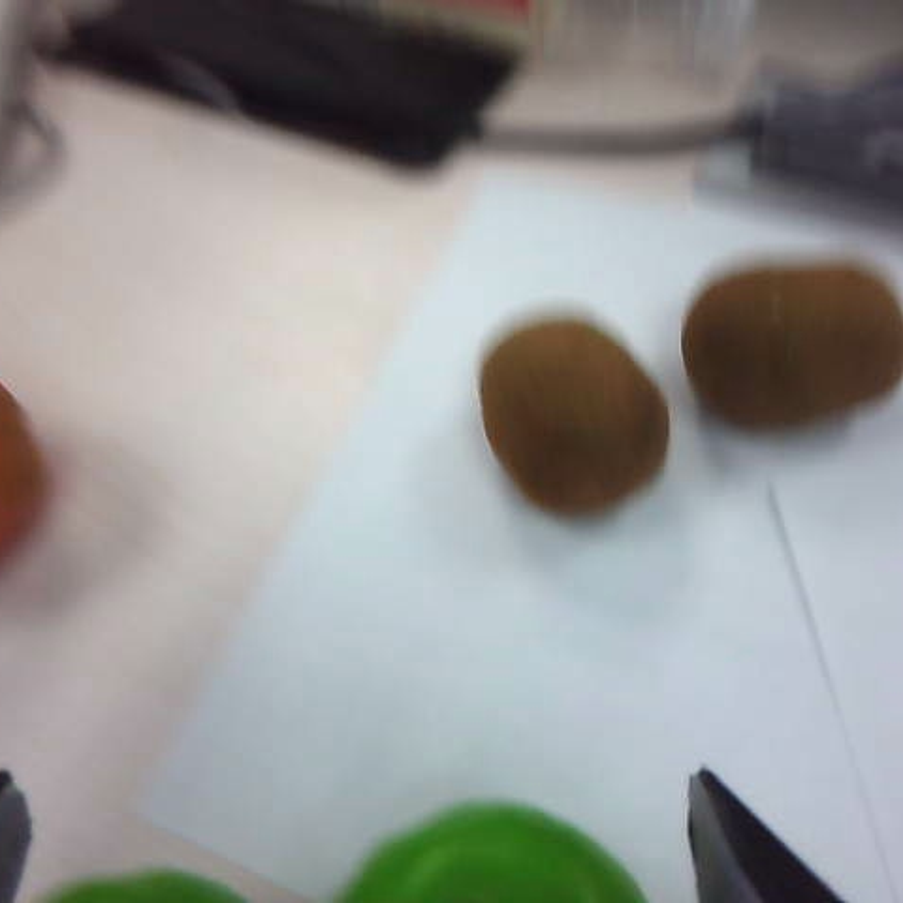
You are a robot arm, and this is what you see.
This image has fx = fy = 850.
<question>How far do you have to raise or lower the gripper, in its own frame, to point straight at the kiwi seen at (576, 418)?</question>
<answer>down: 4.7 centimetres</answer>
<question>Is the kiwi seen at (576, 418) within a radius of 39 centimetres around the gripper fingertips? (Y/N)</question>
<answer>Y</answer>
